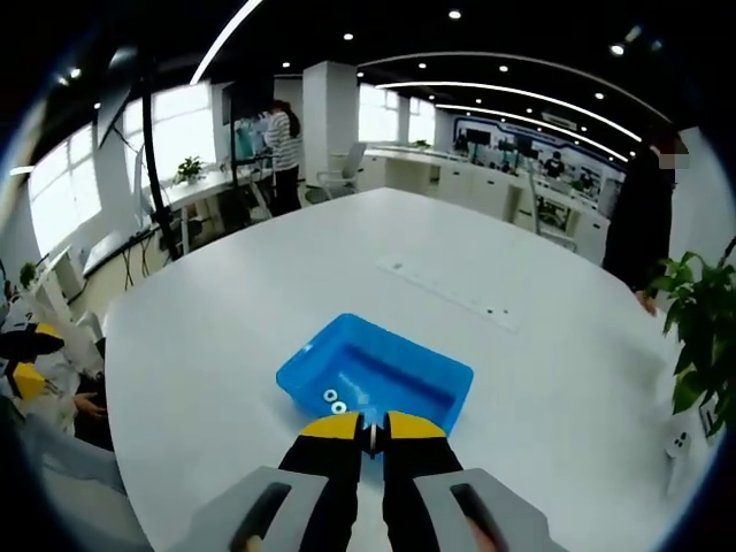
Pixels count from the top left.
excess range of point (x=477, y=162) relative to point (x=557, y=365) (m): 3.98
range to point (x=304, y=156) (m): 3.67
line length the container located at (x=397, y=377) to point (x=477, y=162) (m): 5.40
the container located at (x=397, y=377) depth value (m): 0.28
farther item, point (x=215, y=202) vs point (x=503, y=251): point (x=215, y=202)
